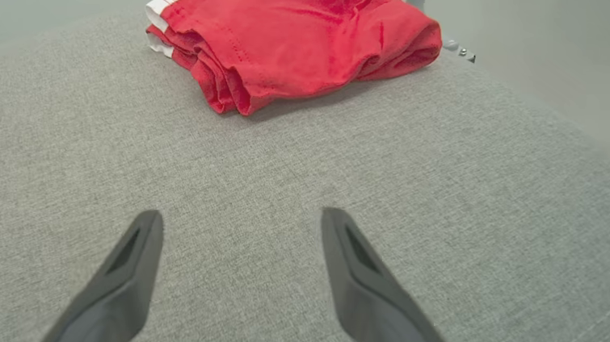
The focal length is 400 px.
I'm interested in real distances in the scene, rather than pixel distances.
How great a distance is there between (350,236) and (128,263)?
51 millimetres

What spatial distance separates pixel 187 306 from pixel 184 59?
19.4 centimetres

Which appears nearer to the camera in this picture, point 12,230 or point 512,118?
point 12,230

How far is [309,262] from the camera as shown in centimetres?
18.2

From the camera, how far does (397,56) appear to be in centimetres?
28.2

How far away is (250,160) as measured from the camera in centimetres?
22.0

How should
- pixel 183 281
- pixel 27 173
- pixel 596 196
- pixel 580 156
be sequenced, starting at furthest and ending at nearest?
pixel 580 156 > pixel 596 196 > pixel 27 173 > pixel 183 281

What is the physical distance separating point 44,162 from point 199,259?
0.392 ft

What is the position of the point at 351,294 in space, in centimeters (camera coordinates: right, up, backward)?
(0.9, -2.5, -8.3)

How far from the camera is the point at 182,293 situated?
0.17 m

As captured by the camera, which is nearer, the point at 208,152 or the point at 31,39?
the point at 208,152

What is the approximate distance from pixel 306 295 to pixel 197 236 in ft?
0.19

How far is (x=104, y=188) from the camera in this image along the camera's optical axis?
0.655 feet

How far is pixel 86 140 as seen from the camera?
0.741 feet

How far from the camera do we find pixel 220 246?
0.18m

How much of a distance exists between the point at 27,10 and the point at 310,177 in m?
0.67

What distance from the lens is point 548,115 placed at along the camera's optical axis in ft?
0.91

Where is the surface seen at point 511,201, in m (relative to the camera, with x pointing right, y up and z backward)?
(0.101, -0.016, -0.219)

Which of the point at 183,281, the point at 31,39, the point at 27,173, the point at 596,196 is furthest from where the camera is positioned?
the point at 31,39

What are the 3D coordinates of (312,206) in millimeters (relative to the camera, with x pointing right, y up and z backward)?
(3, -18, -202)

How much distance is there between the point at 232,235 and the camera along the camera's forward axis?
0.19 meters

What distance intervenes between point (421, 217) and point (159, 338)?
0.438ft

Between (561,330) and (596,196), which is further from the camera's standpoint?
(596,196)
